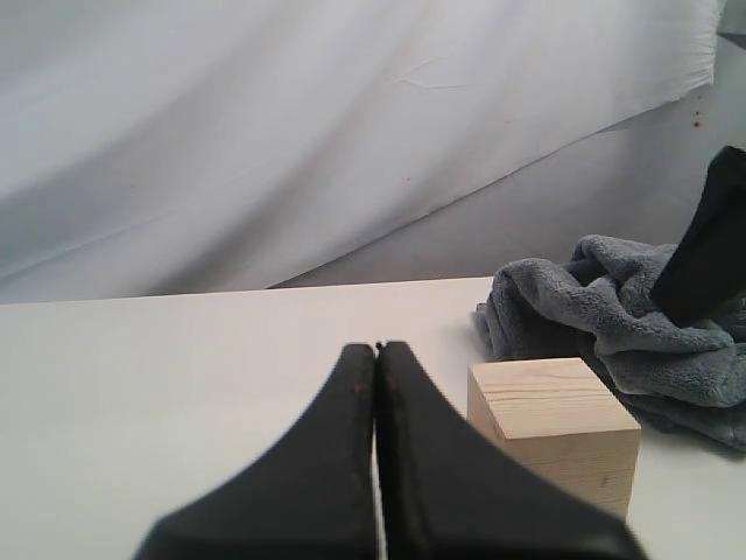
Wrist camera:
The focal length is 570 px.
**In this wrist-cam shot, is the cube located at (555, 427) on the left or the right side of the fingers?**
Right.

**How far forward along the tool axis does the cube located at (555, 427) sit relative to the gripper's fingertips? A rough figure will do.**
Roughly 0.10 m.

